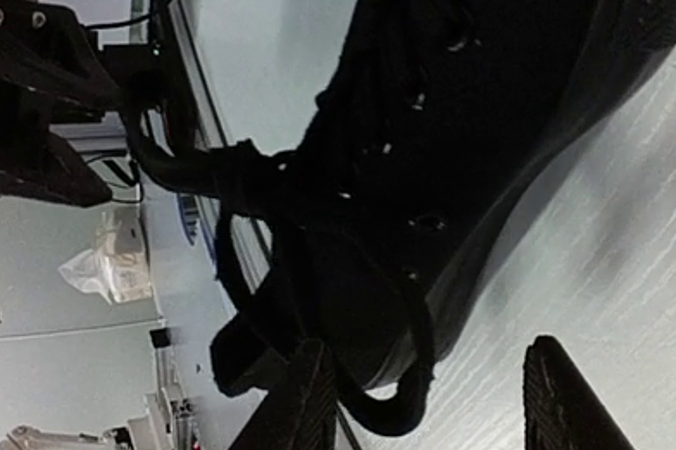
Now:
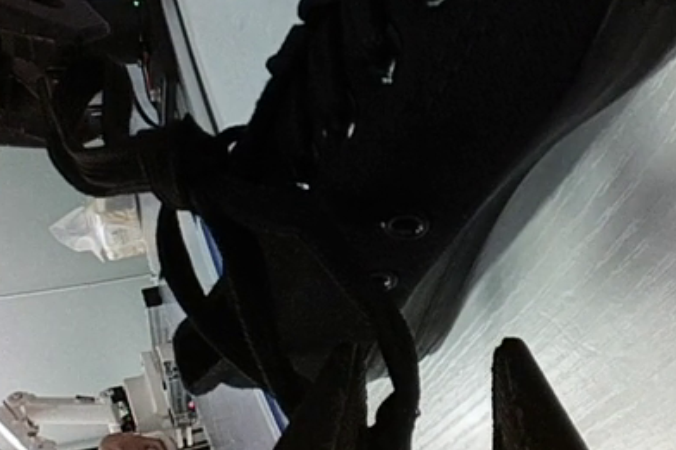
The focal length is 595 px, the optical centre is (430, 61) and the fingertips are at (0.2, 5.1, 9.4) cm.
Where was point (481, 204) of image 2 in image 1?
[491, 206]
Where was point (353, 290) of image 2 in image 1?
[388, 274]
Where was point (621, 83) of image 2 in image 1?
[597, 110]
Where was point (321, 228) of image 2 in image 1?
[362, 226]
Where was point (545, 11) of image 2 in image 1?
[535, 53]
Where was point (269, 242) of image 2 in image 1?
[317, 241]
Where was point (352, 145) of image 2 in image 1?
[389, 159]
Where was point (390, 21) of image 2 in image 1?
[420, 62]
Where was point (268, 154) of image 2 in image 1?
[315, 171]
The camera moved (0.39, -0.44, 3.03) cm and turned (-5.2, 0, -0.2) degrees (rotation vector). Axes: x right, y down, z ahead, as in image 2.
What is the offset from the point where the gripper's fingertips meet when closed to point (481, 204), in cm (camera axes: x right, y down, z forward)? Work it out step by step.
In image 1: (491, 206)
Lens distortion: small
With the camera's turn undone = (491, 206) rotated by (5.2, 0, 0.2) degrees = (490, 150)
Parallax in y = 150 − 204 = -54 px
Pixels from centre = 150 − 61 = 89 px
Depth = (focal length × move down − pixels from centre × move ahead) / parallax = (595 × (-0.44) − 89 × 3.03) / (-54) = (-261.8 − 269.67) / (-54) = -531.47 / (-54) = 9.8 cm
Right of the camera = (x − centre x) × depth / focal length = (481 − 430) × 9.8 / 595 = 0.8 cm
Down from the camera = (y − centre y) × depth / focal length = (204 − 61) × 9.8 / 595 = 2.4 cm
Offset = (right, down, depth) − fingertips = (0.8, 2.4, 9.8) − (0.2, 5.1, 9.4) = (0.6, -2.7, 0.4) cm
Between the fingers? no
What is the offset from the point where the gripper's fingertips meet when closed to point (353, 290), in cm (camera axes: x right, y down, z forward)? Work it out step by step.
In image 1: (388, 274)
Lens distortion: large, but it has little effect on this depth
With the camera's turn undone = (388, 274) rotated by (5.2, 0, 0.2) degrees = (389, 215)
Parallax in y = 215 − 290 = -75 px
Pixels from centre = 215 − 61 = 154 px
Depth = (focal length × move down − pixels from centre × move ahead) / parallax = (595 × (-0.44) − 154 × 3.03) / (-75) = (-261.8 − 466.62) / (-75) = -728.42 / (-75) = 9.7 cm
Right of the camera ≈ -1.3 cm
Down from the camera ≈ 4.0 cm
Offset = (right, down, depth) − fingertips = (-1.3, 4.0, 9.7) − (0.2, 5.1, 9.4) = (-1.5, -1.1, 0.3) cm
Between the fingers? maybe
